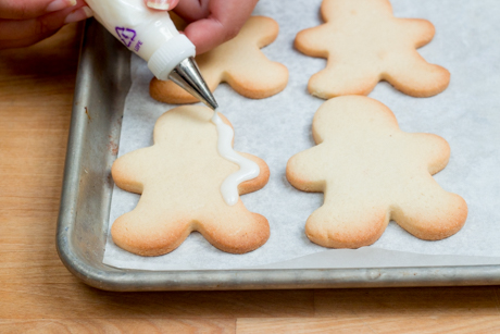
<question>dist the surface at (398,249) to the metal piping tip at (192,82) (inches)? Just the number.</question>
<answer>5</answer>
<question>Is the metal piping tip at (192,82) out past 35 inches from the camera? Return a boolean.</question>
<answer>false</answer>
<question>The gingerbread man cookie at (373,176) — depth (inches)? Just the number.</question>
<answer>15</answer>
<question>How far does the camera sit from the white icing squiggle at (235,158) (inches)? Just the number.</question>
<answer>15</answer>
<question>Estimate the real-world distance between the gingerbread man cookie at (373,176) and the surface at (165,214). (in inches) Just the number.</question>
<answer>4</answer>
<question>How far back from the lens is the surface at (84,232) (inches)? Just the number.</question>
<answer>14</answer>
<question>Compute the depth of the surface at (165,214) in camera coordinates. (in inches) Just the number.</question>
<answer>15</answer>
<question>The surface at (255,236): more than 31 inches from the lens or not? Return a boolean.</question>
<answer>false</answer>
